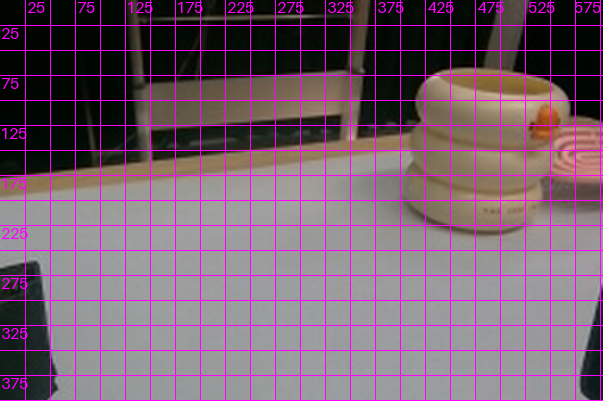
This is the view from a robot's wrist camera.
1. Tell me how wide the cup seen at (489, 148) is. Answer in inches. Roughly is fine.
4 inches
